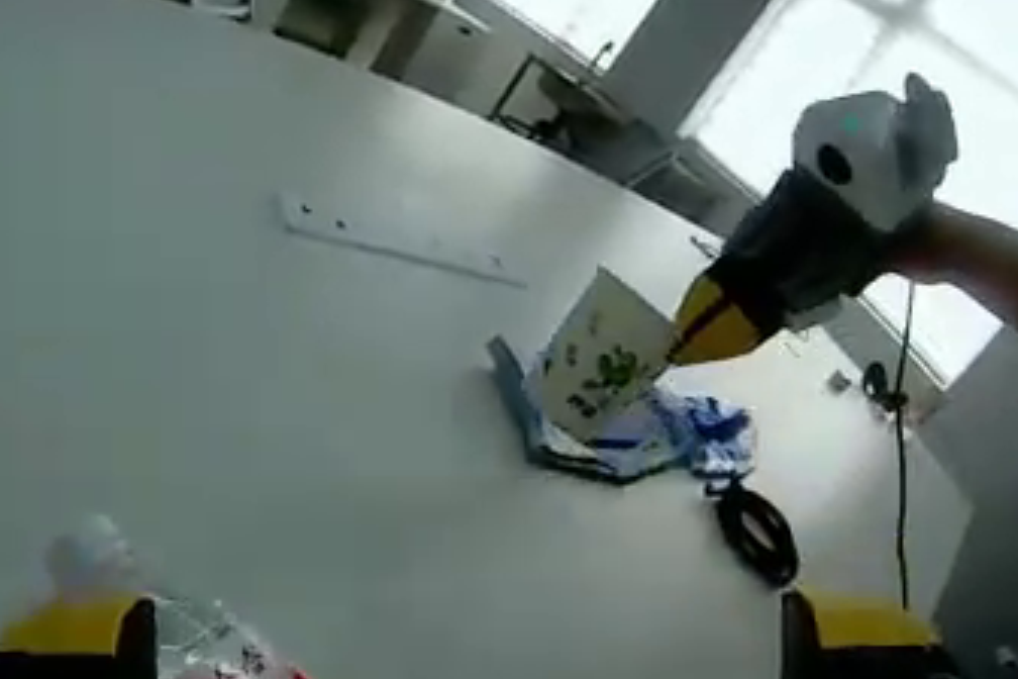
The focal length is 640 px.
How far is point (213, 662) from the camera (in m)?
0.166
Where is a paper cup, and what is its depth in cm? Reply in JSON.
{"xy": [604, 359], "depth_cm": 33.4}
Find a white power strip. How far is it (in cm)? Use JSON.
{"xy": [307, 216], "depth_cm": 53.5}
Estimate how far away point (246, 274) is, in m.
0.426
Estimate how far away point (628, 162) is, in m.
1.761
